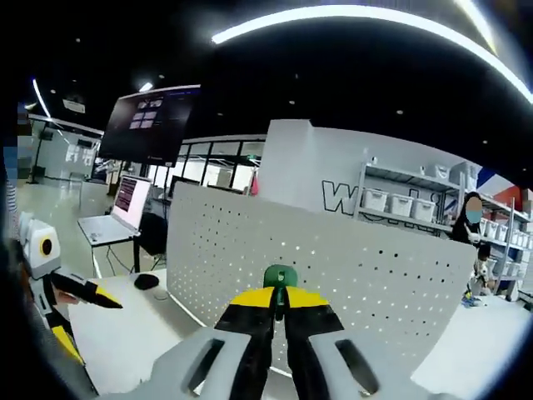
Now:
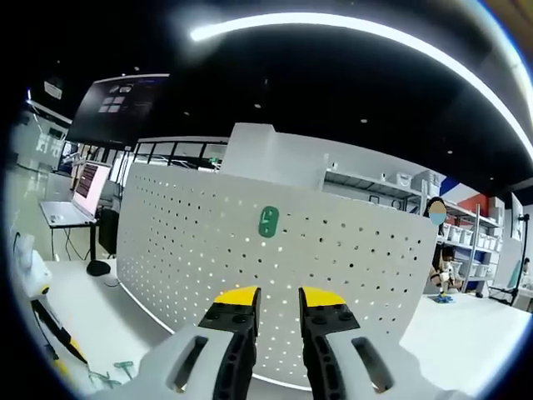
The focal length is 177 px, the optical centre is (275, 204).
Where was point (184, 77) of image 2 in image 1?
[214, 83]
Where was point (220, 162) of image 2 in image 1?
[259, 158]
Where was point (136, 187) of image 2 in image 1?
[178, 206]
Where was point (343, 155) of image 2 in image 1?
[383, 147]
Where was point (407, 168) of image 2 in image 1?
[446, 159]
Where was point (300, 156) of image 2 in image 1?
[339, 150]
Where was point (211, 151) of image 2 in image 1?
[248, 148]
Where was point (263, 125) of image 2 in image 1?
[300, 121]
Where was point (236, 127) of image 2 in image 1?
[272, 125]
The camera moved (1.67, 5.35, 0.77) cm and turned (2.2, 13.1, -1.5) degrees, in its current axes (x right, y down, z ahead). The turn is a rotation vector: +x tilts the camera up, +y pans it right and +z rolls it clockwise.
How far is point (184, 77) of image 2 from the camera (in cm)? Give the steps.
In image 1: (214, 83)
Lens distortion: too large to triangulate
Depth ≈ 196.0 cm
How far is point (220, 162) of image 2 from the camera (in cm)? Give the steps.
In image 1: (259, 158)
Lens distortion: small
With the camera's turn undone = (259, 158) rotated by (-2.2, -13.1, 1.5) degrees = (218, 162)
Parallax in x = 218 - 220 = -2 px, too small to triangulate
Depth ≈ 372.5 cm
